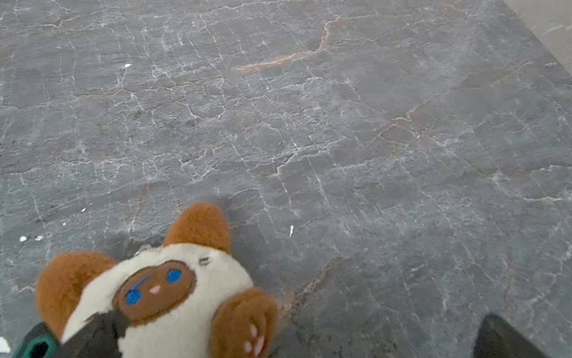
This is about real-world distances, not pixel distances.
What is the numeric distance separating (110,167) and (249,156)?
81mm

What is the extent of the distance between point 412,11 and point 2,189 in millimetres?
353

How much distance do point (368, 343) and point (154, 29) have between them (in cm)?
27.0

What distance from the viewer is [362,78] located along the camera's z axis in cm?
28.1

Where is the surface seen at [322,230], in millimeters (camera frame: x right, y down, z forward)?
(21, 25, 208)

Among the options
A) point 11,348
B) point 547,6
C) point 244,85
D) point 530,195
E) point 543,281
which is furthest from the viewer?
point 547,6

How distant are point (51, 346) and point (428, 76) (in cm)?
28.1

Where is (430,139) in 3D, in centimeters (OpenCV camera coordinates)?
(10.2, -2.7, 24.8)

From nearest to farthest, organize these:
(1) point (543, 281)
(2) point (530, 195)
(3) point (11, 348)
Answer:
(3) point (11, 348)
(1) point (543, 281)
(2) point (530, 195)

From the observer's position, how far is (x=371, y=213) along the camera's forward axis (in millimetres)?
215

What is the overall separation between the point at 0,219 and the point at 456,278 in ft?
0.790

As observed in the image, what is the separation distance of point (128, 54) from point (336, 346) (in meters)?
0.243

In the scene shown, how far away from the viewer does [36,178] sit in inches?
8.58

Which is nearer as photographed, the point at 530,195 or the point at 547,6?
the point at 530,195

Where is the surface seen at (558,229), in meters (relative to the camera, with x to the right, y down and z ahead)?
(0.166, 0.028, 0.215)

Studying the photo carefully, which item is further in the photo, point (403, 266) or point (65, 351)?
point (403, 266)

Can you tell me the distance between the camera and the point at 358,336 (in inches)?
7.09

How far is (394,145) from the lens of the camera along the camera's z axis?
24.4 cm

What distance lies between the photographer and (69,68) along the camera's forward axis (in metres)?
0.269

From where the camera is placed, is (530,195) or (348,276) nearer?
(348,276)

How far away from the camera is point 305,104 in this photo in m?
0.261

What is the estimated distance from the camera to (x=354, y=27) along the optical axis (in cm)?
32.0

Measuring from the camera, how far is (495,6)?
362 mm
